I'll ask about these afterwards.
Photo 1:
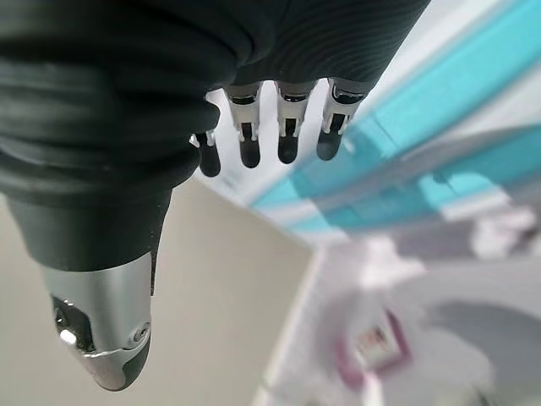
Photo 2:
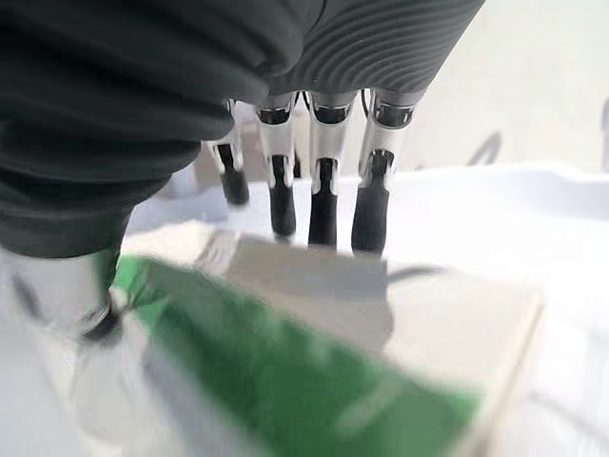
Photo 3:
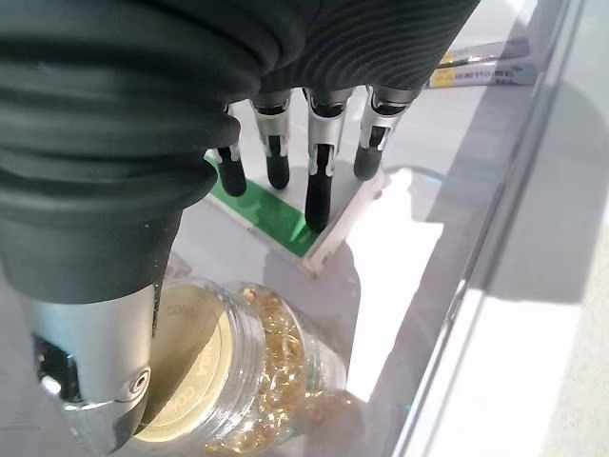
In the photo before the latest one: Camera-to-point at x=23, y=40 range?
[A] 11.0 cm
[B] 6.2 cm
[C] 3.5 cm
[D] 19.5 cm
[C] 3.5 cm
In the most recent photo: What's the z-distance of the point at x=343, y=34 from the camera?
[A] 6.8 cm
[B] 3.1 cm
[A] 6.8 cm
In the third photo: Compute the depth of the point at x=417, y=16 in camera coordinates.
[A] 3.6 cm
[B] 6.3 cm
[B] 6.3 cm
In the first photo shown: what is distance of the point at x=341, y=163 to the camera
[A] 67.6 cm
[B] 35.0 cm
[B] 35.0 cm
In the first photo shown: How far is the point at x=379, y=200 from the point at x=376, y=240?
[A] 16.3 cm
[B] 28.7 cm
[A] 16.3 cm
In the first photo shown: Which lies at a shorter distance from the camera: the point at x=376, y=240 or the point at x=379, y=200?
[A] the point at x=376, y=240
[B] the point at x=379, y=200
[B] the point at x=379, y=200
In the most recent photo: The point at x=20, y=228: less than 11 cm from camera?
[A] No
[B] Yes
[B] Yes
